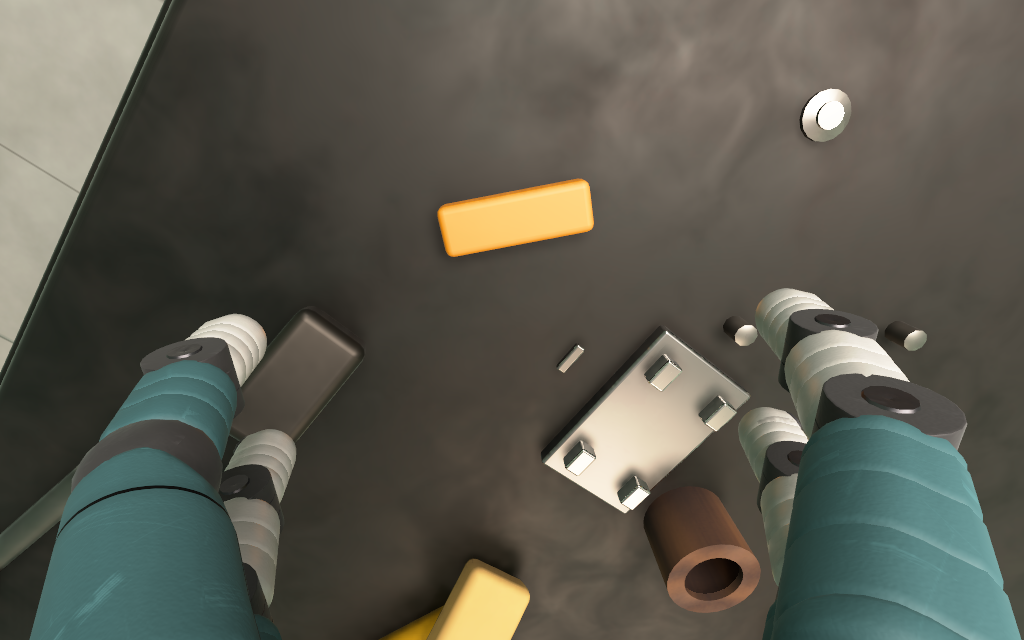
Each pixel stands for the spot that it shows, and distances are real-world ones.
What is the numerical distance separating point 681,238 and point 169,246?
1.105 feet

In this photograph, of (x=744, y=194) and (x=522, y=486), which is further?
(x=522, y=486)

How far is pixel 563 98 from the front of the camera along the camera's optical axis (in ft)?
0.92

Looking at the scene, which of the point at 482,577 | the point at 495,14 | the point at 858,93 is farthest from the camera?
the point at 482,577

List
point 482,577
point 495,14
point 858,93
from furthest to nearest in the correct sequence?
point 482,577
point 858,93
point 495,14

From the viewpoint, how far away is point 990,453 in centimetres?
39.1

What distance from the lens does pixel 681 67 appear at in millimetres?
277

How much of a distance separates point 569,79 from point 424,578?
16.38 inches

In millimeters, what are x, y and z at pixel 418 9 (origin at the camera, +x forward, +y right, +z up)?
(262, -52, 173)

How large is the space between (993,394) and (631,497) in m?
0.30

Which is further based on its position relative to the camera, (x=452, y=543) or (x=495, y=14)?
(x=452, y=543)

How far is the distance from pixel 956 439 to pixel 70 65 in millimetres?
1388

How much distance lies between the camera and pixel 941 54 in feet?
0.92

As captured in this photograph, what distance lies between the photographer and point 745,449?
5.26 inches

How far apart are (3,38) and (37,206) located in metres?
0.33

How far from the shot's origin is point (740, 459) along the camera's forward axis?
38.4 centimetres

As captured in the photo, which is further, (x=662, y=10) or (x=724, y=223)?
(x=724, y=223)

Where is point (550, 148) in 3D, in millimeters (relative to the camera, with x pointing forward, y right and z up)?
(291, 24, 106)

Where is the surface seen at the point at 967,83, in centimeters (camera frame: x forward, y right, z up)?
(28.6, 27.8, 14.4)

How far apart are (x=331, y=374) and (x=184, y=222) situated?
13.7 centimetres

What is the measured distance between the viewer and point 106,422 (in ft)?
1.15

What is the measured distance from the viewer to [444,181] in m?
0.30

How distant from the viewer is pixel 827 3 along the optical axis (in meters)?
0.27
